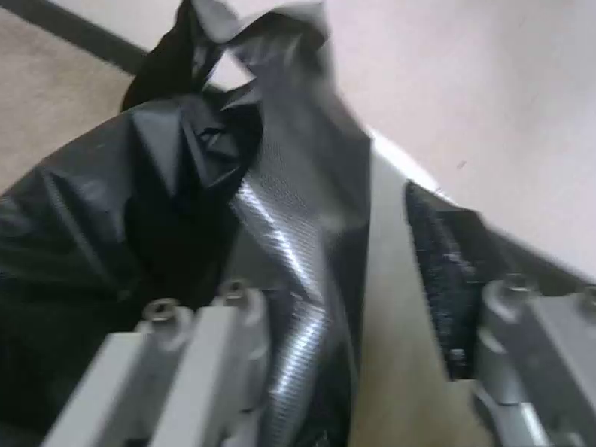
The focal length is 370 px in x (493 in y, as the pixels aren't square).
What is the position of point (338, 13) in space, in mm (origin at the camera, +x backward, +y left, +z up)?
(-453, -52, 200)

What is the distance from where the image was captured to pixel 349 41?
0.46m

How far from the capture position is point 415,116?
1.549ft

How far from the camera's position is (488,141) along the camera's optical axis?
1.441 feet

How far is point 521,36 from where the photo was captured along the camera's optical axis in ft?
1.20

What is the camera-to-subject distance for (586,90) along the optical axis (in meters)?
0.36

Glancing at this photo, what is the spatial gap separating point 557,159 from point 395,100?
20.2 cm

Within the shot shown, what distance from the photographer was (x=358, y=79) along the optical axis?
1.592 ft

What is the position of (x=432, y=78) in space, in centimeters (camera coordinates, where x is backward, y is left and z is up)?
(-43.6, -16.7, 13.5)

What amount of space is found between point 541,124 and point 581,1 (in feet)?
0.34

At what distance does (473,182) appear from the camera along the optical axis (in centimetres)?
47.7

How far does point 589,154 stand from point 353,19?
302 mm

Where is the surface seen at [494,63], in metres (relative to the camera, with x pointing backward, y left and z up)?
(-0.392, -0.223, 0.136)

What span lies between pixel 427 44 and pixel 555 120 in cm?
15.9

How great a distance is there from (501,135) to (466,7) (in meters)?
0.13

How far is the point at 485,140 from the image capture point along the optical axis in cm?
44.2

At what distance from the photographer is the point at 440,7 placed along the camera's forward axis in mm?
391

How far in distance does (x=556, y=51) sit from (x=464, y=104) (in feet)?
0.34
